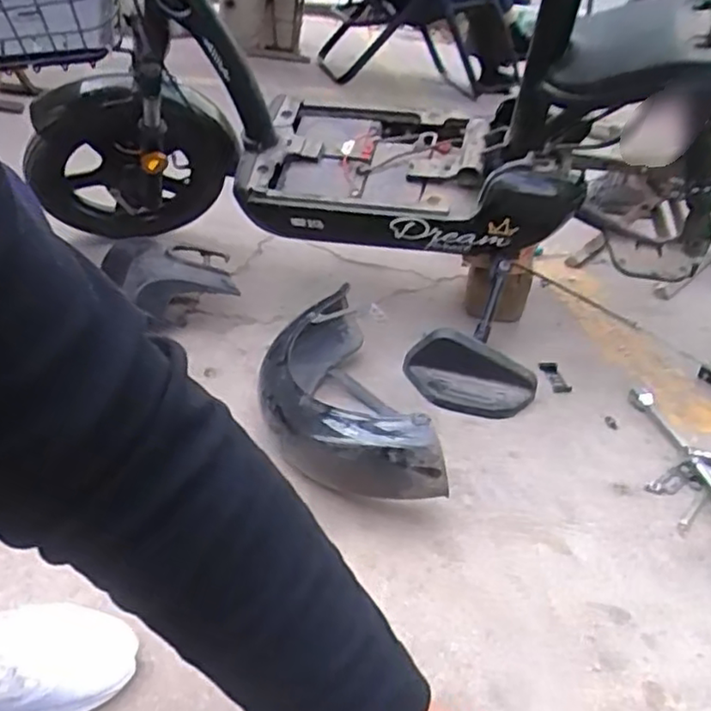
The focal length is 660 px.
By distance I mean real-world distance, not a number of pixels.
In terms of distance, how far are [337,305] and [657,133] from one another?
53.9 cm

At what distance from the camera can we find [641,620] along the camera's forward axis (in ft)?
2.276

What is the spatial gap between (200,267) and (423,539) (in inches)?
22.78

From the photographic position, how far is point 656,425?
991 mm

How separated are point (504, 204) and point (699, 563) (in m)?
0.553

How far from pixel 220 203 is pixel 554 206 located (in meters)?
0.611

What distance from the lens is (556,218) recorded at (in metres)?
1.039

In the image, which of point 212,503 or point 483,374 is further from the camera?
point 483,374

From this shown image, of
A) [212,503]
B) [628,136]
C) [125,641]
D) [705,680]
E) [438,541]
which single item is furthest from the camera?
[628,136]

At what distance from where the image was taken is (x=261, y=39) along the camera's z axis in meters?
2.395

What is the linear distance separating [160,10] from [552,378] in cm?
78.4

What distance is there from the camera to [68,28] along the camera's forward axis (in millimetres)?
799

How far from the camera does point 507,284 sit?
1149mm

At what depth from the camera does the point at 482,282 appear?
1194 millimetres

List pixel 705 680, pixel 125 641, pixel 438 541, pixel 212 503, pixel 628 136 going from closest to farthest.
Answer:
pixel 212 503 → pixel 125 641 → pixel 705 680 → pixel 438 541 → pixel 628 136

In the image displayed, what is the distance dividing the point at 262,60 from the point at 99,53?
193.4 centimetres

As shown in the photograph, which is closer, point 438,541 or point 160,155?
point 438,541

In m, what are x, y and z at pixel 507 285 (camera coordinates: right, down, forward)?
(0.264, -0.121, 1.149)

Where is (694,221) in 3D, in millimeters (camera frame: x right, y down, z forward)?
(509, -202, 997)

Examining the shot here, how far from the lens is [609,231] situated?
3.450 ft

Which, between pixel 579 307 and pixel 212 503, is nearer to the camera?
pixel 212 503

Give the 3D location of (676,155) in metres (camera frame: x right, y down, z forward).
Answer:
(0.501, -0.312, 1.037)

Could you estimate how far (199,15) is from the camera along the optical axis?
0.840 meters
